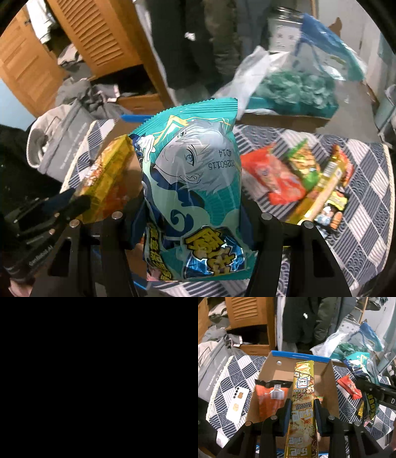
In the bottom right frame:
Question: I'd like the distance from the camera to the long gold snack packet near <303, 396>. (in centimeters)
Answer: Depth: 11.9 cm.

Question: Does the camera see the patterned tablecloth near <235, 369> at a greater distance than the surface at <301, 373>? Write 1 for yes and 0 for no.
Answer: 1

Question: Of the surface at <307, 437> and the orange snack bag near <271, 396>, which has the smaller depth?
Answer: I'd say the surface at <307, 437>.

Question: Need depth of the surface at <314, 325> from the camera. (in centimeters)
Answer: The camera is 46.6 cm from the surface at <314, 325>.

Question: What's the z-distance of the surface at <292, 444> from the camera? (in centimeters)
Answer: Estimated at 8.0 cm.

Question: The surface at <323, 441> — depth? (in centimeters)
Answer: 21.8 cm or so.

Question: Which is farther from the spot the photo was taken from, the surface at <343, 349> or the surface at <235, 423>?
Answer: The surface at <343, 349>, by depth.

